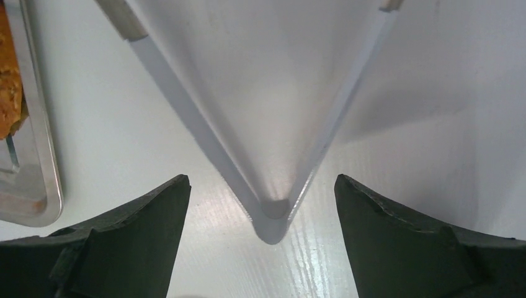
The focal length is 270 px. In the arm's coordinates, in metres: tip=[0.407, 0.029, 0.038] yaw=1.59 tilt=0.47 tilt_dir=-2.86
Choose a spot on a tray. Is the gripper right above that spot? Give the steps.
Tray: at (30, 182)
Where the gripper would land: (267, 157)
Error right in the image ~ -0.189 m
Error up in the image ~ -0.036 m
Image right, in the arm's axes = (cos(yaw), sin(yaw)) = (cos(1.59), sin(1.59)) = (-0.019, 1.000)
Image up, in the arm's axes = (-sin(yaw), cos(yaw)) = (-1.000, -0.019)
Move = error right * image right + error up * image up = -0.189 * (-0.019, 1.000) + (-0.036) * (-1.000, -0.019) = (0.040, -0.188) m
Goal = tip + move = (0.407, 0.029) + (0.040, -0.188) = (0.447, -0.159) m
Length of the move = sqrt(0.040**2 + (-0.188)**2) = 0.192 m
Lined up (within 0.02 m)? 0.192 >= 0.02, so no
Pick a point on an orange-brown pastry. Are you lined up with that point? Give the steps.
Orange-brown pastry: at (12, 114)
Where the gripper would land: (267, 157)
Error right in the image ~ -0.174 m
Error up in the image ~ 0.022 m
Image right, in the arm's axes = (cos(yaw), sin(yaw)) = (cos(1.59), sin(1.59)) = (-0.019, 1.000)
Image up, in the arm's axes = (-sin(yaw), cos(yaw)) = (-1.000, -0.019)
Move = error right * image right + error up * image up = -0.174 * (-0.019, 1.000) + 0.022 * (-1.000, -0.019) = (-0.019, -0.174) m
Goal = tip + move = (0.407, 0.029) + (-0.019, -0.174) = (0.388, -0.145) m
Length of the move = sqrt((-0.019)**2 + (-0.174)**2) = 0.175 m
Lined up (within 0.02 m)? 0.175 >= 0.02, so no
